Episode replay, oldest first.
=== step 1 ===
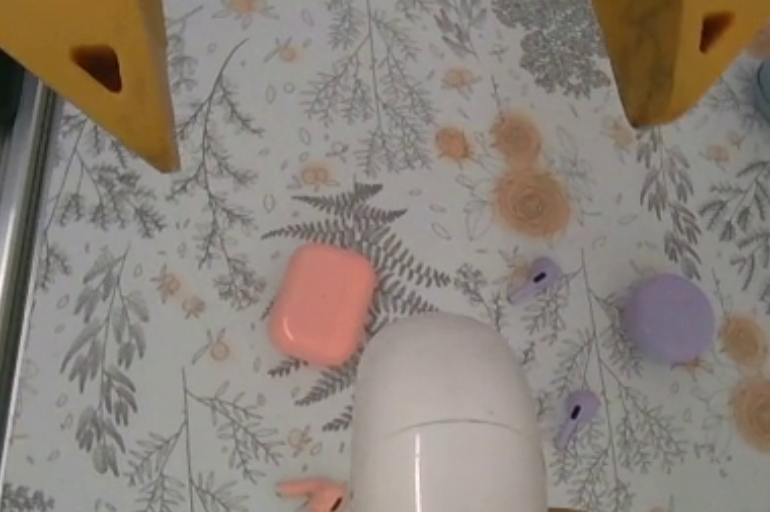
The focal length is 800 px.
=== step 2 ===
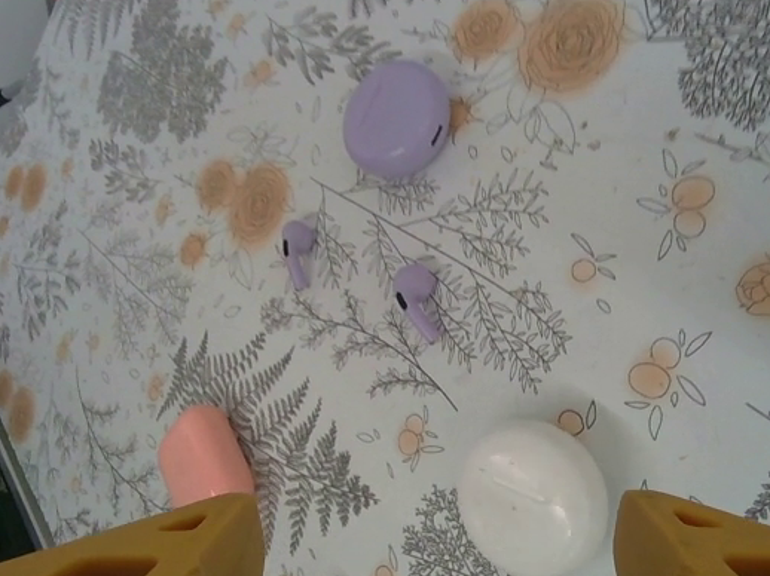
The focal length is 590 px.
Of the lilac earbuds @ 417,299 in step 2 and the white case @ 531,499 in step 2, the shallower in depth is the white case.
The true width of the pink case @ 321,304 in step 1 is 45 millimeters.
